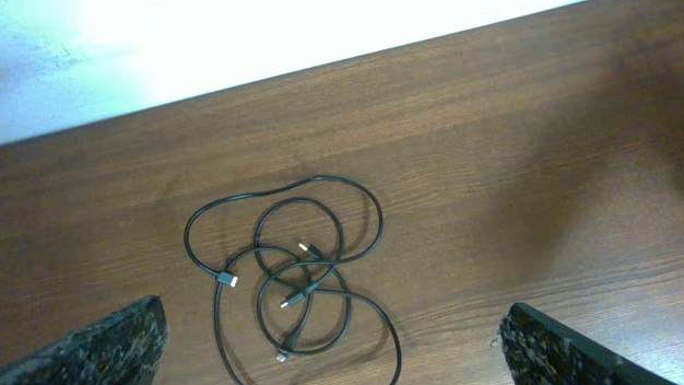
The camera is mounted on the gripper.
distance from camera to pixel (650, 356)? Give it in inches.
Somewhere near 16.7 inches.
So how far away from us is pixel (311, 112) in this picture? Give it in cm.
Roughly 53.3 centimetres.
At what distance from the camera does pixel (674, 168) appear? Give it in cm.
I'd estimate 48.2 centimetres.
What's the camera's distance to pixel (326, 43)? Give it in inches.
That's 20.1 inches.
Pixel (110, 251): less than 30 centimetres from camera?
no
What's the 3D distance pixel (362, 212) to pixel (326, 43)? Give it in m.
Roughly 0.248 metres in a straight line.
